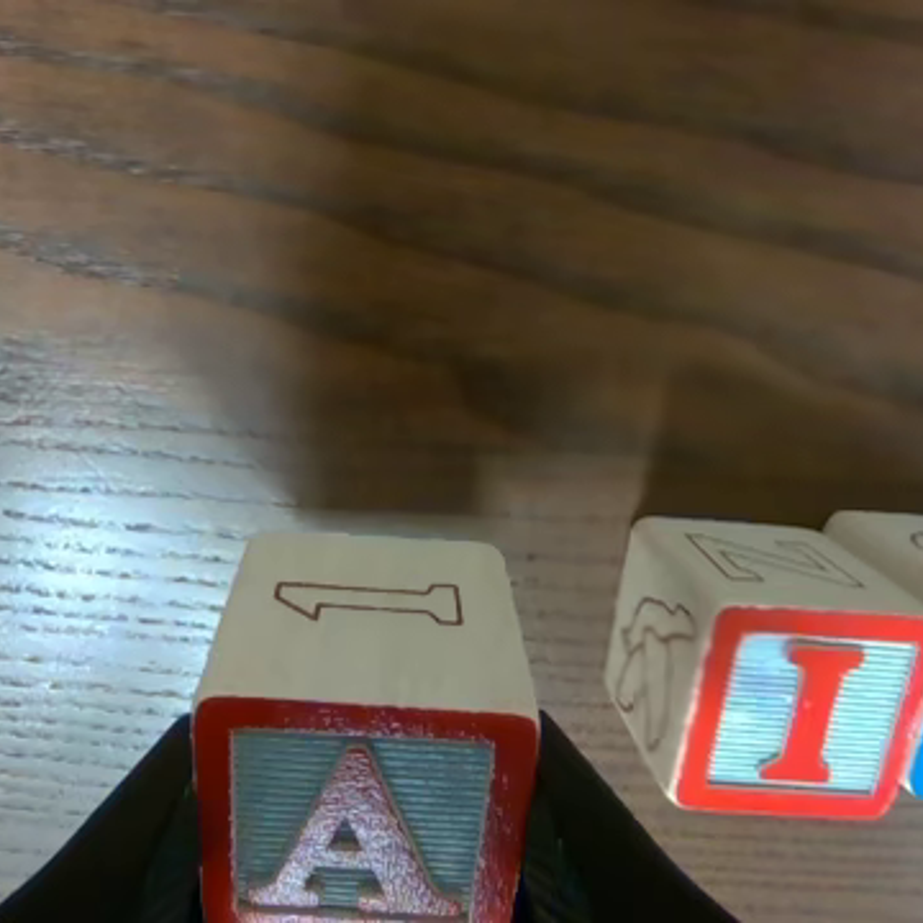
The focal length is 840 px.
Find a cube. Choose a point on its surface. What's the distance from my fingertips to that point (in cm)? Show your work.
Where the fingertips would meet: at (342, 757), depth ≈ 9.5 cm
Cube: at (775, 644), depth ≈ 9.9 cm
Forward = object depth − fingertip depth = 9.9 − 9.5 = 0.4 cm
Right of the fingertips ≈ 5.2 cm
Down from the fingertips ≈ -1.2 cm
Distance = √(forward² + right² + down²) = √(0.4² + 5.2² + (-1.2)²) = 5.4 cm
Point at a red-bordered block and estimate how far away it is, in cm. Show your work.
Position in the image: (816, 680)
Edges: (695, 706), (922, 719)
Apparent size = √((922 − 695)² + (719 − 706)²) = 227 px
Actual size ≈ 2.9 cm
Depth = focal length × actual size / apparent size = 840 × 2.9 / 227 = 10.7 cm
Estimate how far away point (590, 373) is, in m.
0.12
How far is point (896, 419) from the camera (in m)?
0.12
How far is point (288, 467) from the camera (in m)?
0.12
